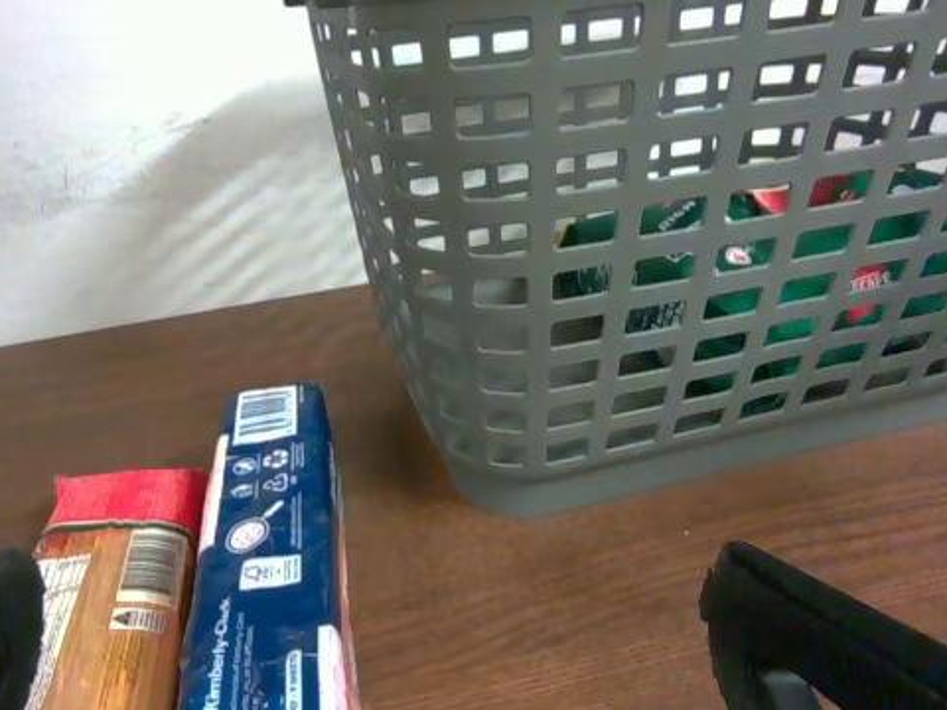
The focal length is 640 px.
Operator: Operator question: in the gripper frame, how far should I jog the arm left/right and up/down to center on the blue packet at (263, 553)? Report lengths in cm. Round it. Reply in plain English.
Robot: The sideways and vertical offset from the gripper's axis to the blue packet at (263, 553) is 5 centimetres to the left and 10 centimetres down.
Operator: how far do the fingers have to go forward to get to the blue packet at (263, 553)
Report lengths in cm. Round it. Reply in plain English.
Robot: The forward offset of the blue packet at (263, 553) from the gripper's fingertips along the gripper's pointing direction is 11 centimetres.
